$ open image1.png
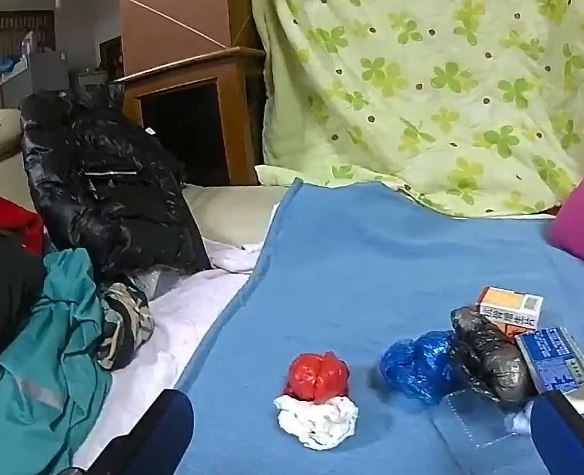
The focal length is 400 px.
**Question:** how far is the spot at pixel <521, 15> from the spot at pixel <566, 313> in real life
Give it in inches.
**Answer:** 36.8 in

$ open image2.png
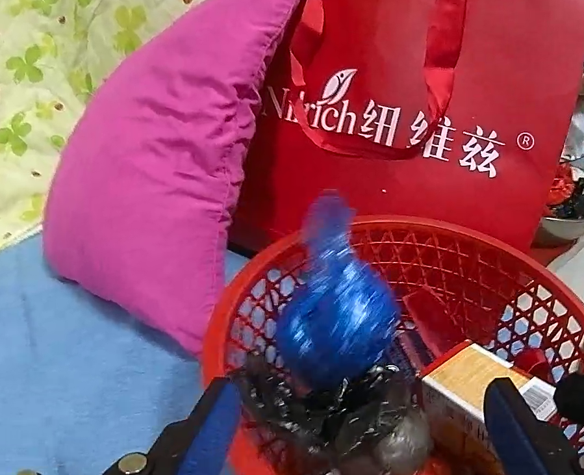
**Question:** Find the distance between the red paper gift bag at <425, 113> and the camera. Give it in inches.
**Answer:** 11.7 in

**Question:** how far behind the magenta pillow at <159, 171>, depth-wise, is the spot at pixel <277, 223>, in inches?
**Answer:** 4.2 in

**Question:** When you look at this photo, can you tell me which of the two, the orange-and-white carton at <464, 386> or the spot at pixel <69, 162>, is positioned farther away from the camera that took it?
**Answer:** The spot at pixel <69, 162>

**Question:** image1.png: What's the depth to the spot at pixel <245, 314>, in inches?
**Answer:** 23.4 in

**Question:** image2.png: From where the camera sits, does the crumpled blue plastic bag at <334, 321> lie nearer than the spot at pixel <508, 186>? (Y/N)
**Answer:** Y

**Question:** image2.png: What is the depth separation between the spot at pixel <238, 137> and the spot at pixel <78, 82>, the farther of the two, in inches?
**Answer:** 16.1 in

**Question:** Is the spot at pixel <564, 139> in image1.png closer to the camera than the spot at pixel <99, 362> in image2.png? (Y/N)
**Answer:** N

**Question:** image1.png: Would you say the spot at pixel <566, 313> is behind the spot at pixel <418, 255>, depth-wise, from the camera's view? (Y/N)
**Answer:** N

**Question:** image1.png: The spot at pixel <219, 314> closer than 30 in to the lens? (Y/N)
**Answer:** Y

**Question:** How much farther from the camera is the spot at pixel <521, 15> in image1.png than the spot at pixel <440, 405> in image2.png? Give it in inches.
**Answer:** 27.5 in

